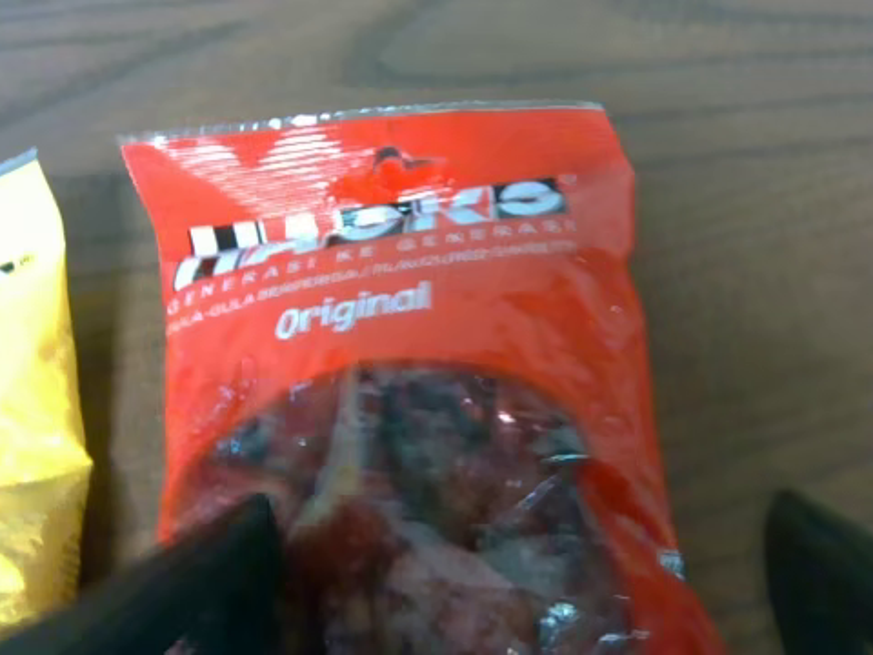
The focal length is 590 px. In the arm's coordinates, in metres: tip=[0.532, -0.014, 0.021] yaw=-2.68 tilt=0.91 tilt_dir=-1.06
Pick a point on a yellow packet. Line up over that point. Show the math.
Yellow packet: pixel (11, 444)
Spot straight below the gripper: (511, 541)
Error right in the picture ≈ -0.102 m
Error up in the picture ≈ 0.019 m
Picture right, in the arm's axes = (cos(yaw), sin(yaw)) = (cos(-2.68), sin(-2.68)) = (-0.895, -0.445)
Picture up, in the arm's axes = (-sin(yaw), cos(yaw)) = (0.445, -0.895)
Move = error right × picture right + error up × picture up = -0.102 × (-0.895, -0.445) + 0.019 × (0.445, -0.895) = (0.100, 0.028) m
Goal = tip + move = (0.532, -0.014) + (0.100, 0.028) = (0.632, 0.014) m
Length of the move = √(0.100² + 0.028²) = 0.104 m
Already lined up (within 0.02 m)? 0.104 ≥ 0.02, so no
